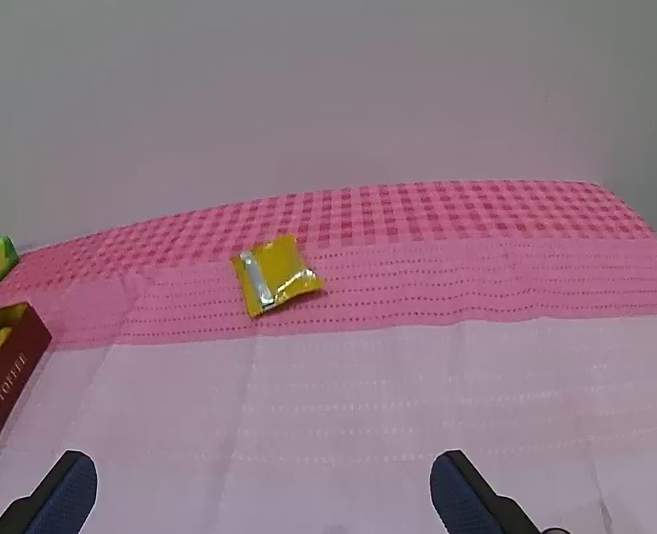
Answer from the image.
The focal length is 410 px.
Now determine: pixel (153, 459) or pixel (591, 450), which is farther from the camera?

pixel (153, 459)

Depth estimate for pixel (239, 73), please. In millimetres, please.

490

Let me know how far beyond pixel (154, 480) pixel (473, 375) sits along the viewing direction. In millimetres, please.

46

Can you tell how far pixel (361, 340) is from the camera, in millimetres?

315

